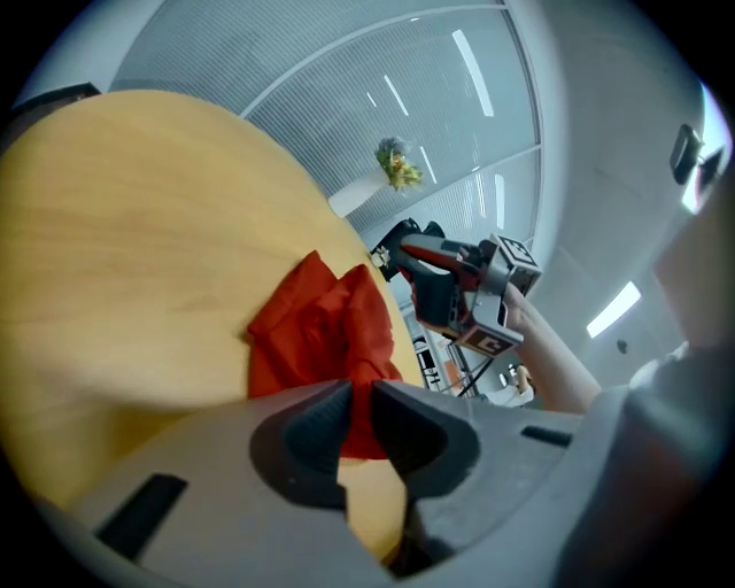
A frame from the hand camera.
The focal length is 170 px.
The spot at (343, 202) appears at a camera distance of 59.3 centimetres.
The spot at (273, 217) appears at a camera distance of 25.3 centimetres.
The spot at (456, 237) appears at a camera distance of 142.5 centimetres.
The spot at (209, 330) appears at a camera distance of 10.6 centimetres.
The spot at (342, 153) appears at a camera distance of 83.5 centimetres.
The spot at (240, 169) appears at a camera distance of 21.6 centimetres.
